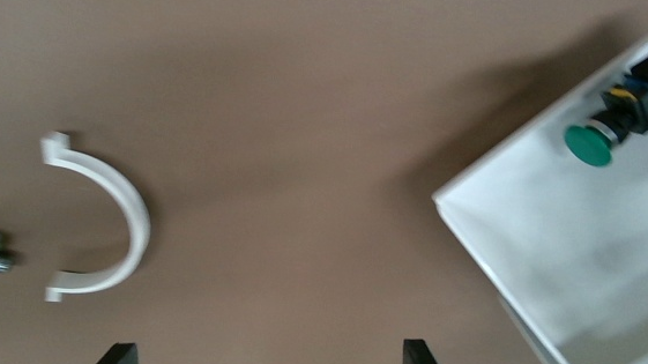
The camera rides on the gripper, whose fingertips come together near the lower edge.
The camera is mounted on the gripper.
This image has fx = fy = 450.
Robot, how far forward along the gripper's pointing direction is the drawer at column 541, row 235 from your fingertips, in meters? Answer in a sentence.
Counting only the direction the gripper points, the drawer at column 541, row 235 is ahead of the jaw tips by 0.306 m.
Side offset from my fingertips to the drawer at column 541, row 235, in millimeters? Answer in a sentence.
Lining my fingers up with the drawer at column 541, row 235 takes a sideways move of 263 mm right.
